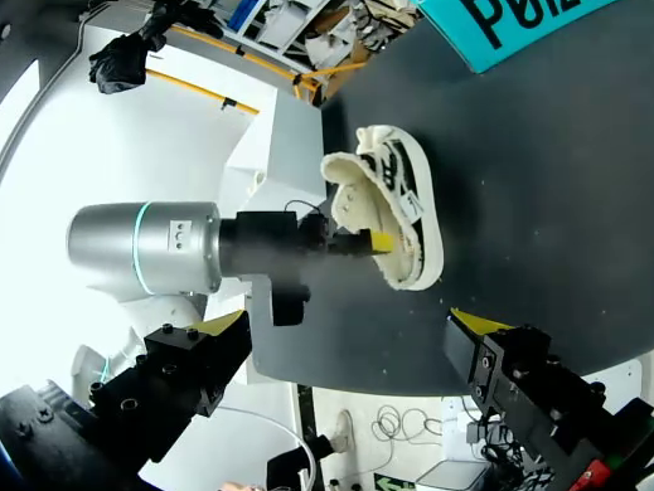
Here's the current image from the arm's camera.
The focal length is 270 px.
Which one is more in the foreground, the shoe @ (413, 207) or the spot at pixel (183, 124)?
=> The shoe @ (413, 207).
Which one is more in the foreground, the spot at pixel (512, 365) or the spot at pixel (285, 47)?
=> The spot at pixel (512, 365).
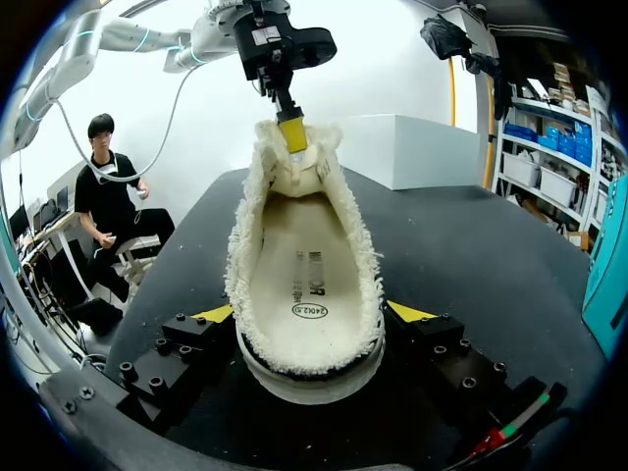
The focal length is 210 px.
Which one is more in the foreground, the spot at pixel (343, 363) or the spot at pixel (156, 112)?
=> The spot at pixel (343, 363).
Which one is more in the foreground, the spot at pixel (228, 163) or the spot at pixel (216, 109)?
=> The spot at pixel (216, 109).
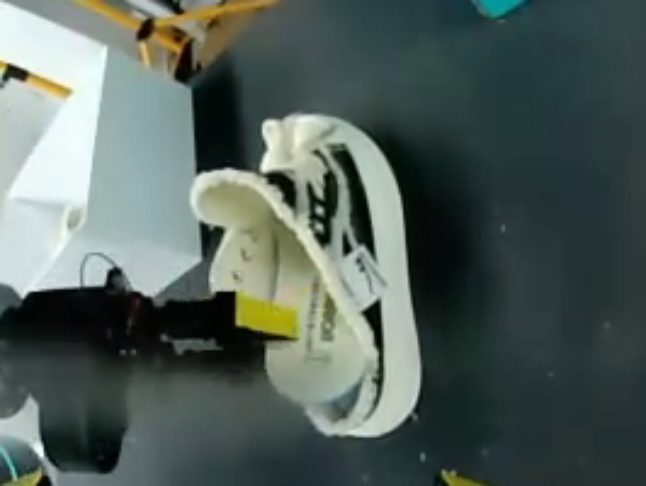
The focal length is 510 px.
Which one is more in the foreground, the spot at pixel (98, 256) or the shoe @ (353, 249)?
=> The shoe @ (353, 249).
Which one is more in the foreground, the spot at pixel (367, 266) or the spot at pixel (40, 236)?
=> The spot at pixel (367, 266).
